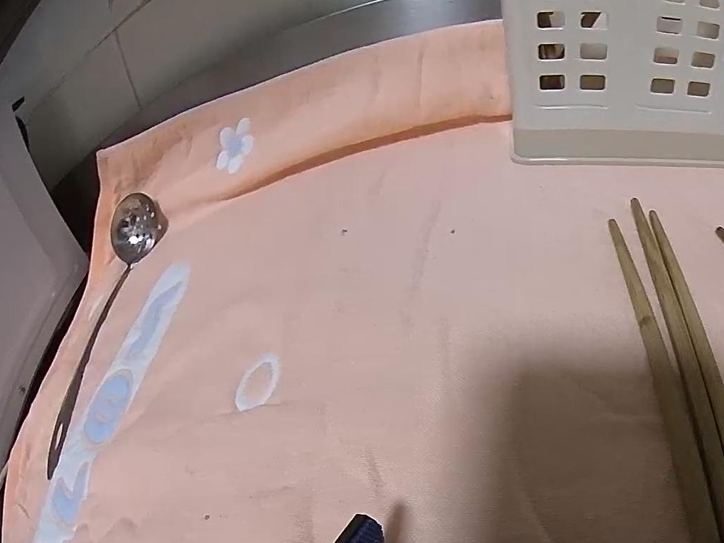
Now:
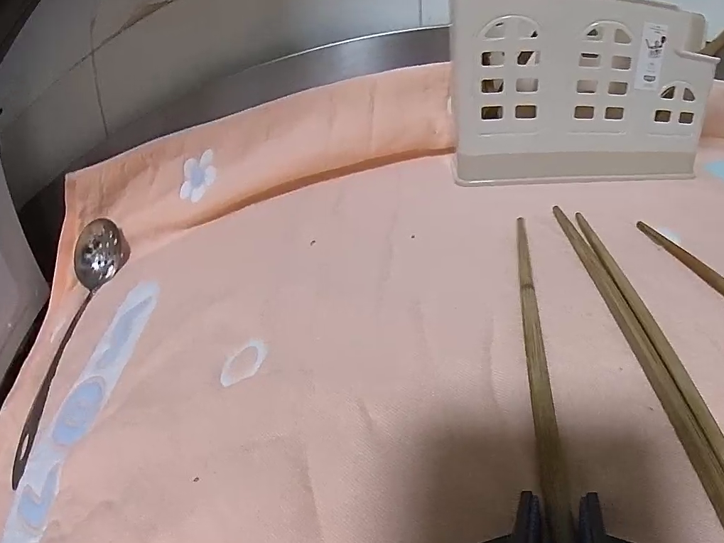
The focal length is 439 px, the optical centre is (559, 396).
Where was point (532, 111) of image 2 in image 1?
[600, 82]
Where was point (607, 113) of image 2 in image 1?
[690, 88]
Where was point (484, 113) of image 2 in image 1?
[543, 82]
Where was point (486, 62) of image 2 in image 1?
[543, 23]
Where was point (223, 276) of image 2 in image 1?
[251, 266]
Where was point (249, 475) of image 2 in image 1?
[257, 522]
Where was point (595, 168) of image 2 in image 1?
[674, 150]
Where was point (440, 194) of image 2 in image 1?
[492, 173]
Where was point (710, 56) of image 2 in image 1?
out of view
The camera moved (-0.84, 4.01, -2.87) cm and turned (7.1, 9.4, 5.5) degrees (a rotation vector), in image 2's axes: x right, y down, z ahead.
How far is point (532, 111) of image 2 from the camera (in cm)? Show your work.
In image 1: (600, 82)
Lens distortion: too large to triangulate
Depth ≈ 24.3 cm
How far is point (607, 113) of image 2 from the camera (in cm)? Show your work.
In image 1: (690, 88)
Lens distortion: too large to triangulate
Depth ≈ 25.4 cm
